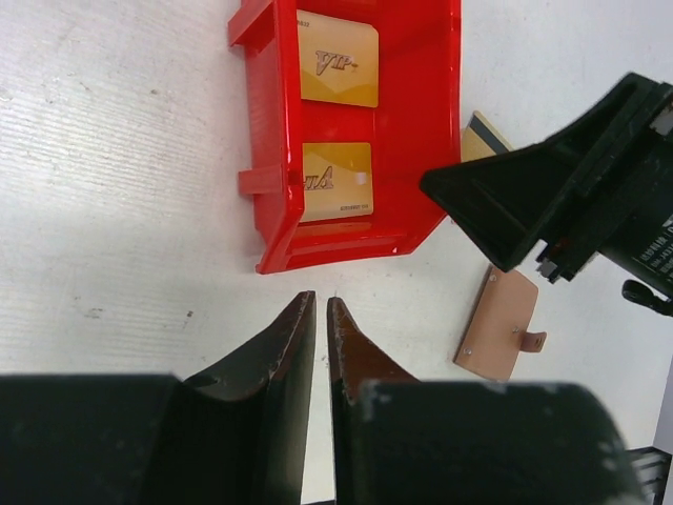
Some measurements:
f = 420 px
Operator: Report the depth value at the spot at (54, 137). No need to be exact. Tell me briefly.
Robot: I'd estimate 214 millimetres.
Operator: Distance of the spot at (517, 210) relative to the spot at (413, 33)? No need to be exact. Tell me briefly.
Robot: roughly 141 millimetres
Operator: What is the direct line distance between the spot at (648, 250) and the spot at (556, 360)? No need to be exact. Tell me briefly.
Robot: It comes to 349 millimetres.
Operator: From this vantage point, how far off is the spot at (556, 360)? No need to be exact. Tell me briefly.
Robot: 485 millimetres, roughly.
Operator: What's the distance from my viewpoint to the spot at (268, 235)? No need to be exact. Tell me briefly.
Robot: About 255 millimetres.
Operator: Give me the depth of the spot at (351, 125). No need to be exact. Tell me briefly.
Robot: Roughly 299 millimetres from the viewpoint.
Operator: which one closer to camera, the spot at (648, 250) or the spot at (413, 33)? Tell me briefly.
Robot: the spot at (648, 250)
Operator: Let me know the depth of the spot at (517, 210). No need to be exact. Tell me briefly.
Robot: Close to 209 millimetres.
